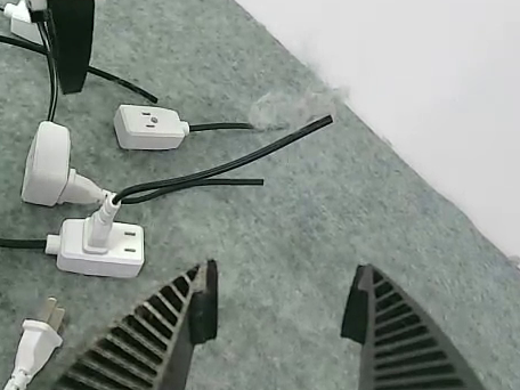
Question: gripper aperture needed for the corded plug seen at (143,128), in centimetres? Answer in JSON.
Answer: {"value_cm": 3.4}

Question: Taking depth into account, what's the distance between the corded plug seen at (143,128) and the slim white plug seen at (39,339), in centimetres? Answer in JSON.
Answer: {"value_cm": 17.3}

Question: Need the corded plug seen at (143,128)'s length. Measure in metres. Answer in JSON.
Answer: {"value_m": 0.058}

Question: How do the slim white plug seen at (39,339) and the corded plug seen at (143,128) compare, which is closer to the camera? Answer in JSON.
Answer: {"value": "slim white plug"}

